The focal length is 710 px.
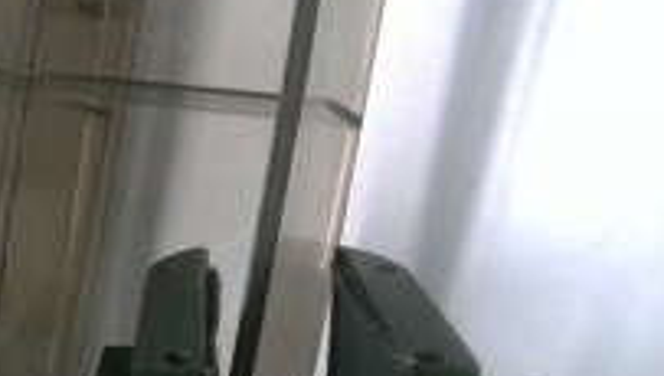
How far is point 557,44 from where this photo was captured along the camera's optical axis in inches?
5.35

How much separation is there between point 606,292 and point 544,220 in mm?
16

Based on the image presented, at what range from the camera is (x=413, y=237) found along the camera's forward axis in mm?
142

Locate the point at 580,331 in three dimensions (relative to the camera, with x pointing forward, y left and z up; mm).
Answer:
(130, -42, -25)

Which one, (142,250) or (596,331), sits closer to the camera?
(596,331)

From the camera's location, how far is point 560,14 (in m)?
0.136

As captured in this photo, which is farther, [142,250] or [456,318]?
[142,250]

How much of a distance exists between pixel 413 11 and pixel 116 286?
8.7 cm

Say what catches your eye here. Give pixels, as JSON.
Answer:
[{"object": "thin transparent panel", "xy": [289, 204]}]

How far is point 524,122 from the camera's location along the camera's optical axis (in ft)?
0.447

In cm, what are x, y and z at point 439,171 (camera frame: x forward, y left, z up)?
(14.1, -1.9, 0.3)

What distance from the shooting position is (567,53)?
13.5cm

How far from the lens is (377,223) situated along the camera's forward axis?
0.144 m

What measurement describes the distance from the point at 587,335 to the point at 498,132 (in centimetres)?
3.9

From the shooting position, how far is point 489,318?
135 millimetres

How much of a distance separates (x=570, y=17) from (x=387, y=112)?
0.034 metres

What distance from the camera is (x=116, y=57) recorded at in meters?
0.159
